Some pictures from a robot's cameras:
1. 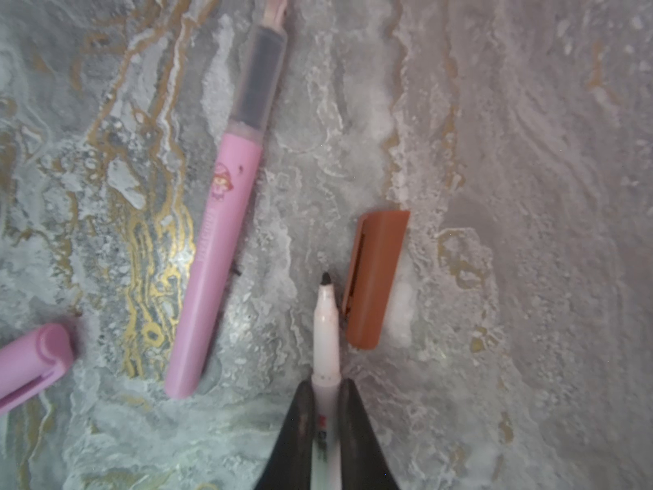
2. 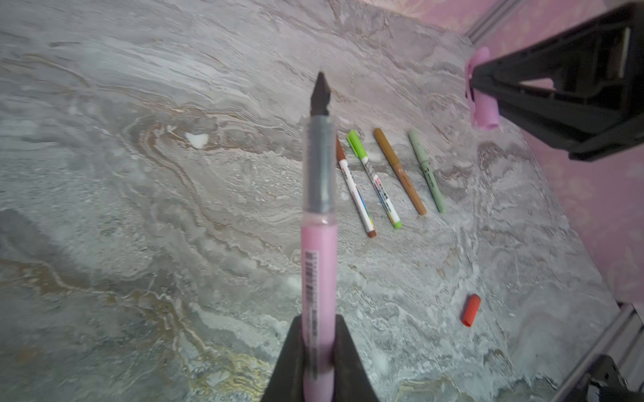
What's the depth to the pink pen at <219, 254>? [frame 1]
around 3.3 inches
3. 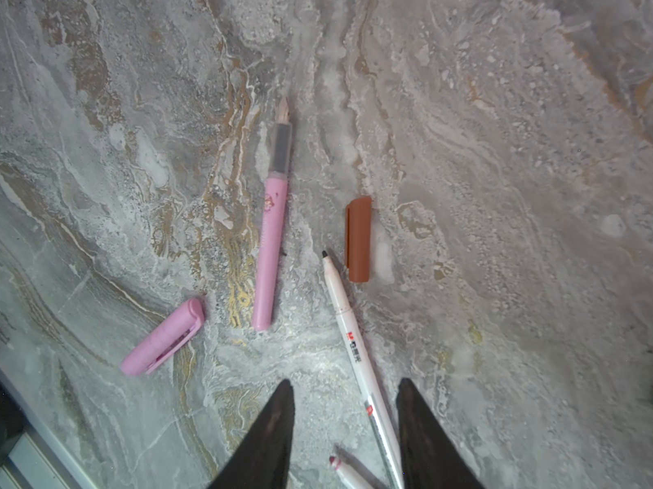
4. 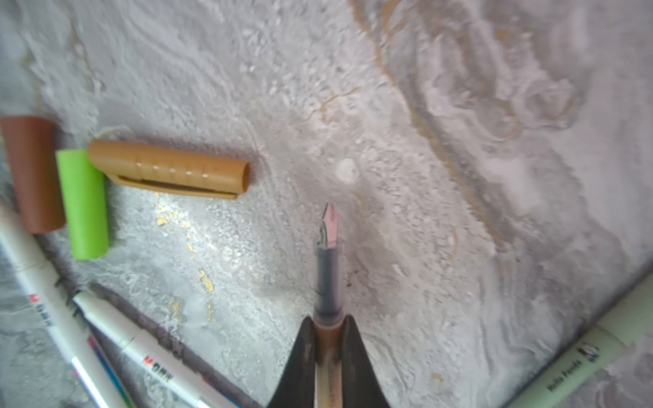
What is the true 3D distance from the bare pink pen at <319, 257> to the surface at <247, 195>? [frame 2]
around 7.5 inches
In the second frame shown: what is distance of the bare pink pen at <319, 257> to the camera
around 2.6 inches
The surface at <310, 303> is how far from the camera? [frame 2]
around 2.7 inches
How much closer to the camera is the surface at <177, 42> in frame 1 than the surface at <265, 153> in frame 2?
7.1 inches
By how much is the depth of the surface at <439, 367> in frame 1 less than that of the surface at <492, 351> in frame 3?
1.5 inches
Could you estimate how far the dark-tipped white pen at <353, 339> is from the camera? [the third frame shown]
around 5.7 inches
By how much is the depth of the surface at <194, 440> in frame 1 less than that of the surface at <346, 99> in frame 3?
2.2 inches
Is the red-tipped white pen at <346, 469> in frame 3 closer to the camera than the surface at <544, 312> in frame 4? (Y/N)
N
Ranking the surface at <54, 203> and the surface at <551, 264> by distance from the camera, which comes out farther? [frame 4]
the surface at <551, 264>
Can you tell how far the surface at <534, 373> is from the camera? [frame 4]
around 5.2 inches
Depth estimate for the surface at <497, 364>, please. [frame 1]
around 3.9 inches
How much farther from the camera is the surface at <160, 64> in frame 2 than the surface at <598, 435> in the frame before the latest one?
4.7 inches
